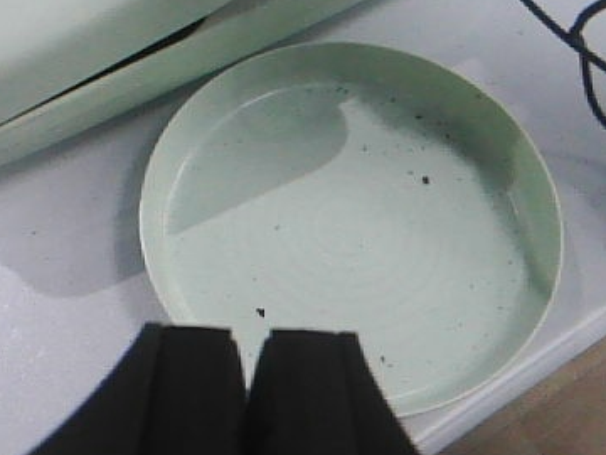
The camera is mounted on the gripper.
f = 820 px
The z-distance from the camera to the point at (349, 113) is 40.6cm.
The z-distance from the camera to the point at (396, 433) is 9.3cm.
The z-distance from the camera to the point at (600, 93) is 42.8cm.
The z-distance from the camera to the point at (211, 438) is 9.0cm.
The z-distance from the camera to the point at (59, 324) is 35.4cm.
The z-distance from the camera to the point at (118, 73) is 34.0cm.
